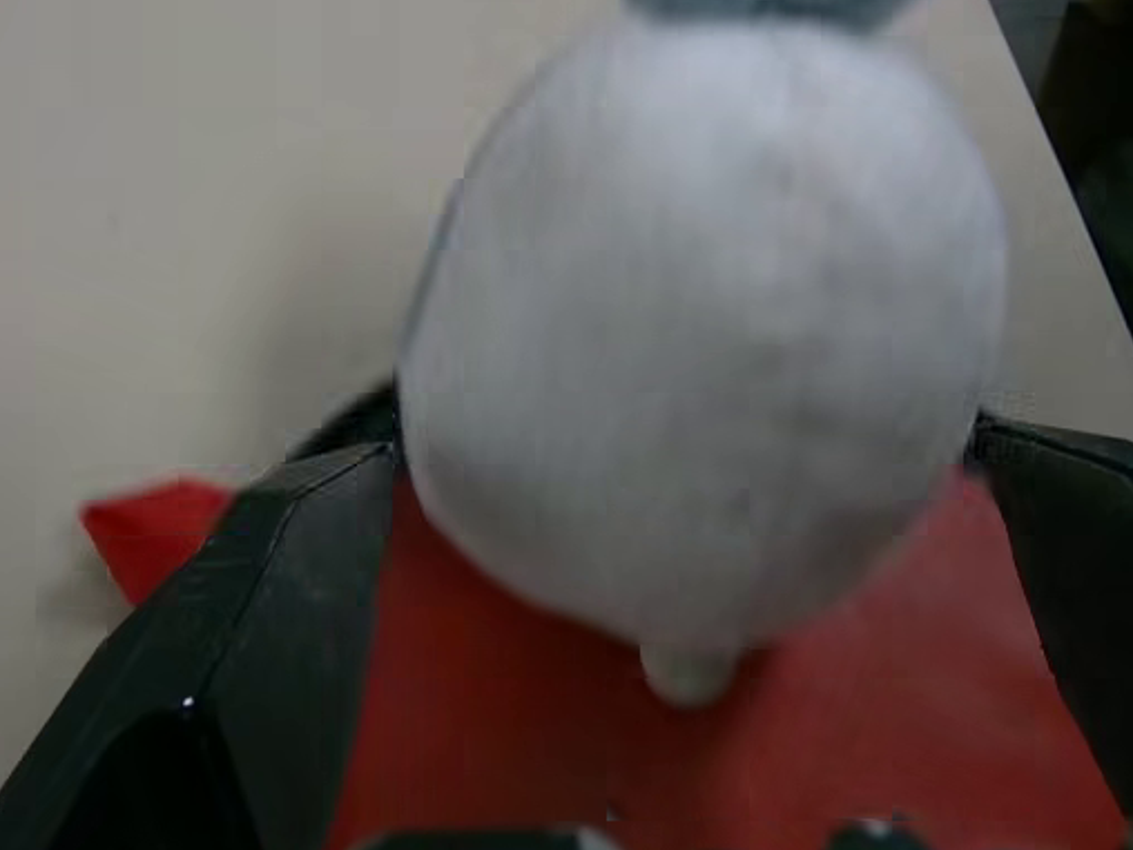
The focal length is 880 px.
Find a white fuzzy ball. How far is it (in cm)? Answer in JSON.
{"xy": [705, 335], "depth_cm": 8.5}
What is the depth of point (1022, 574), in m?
0.093
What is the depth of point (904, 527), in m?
0.101
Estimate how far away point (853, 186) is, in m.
0.086
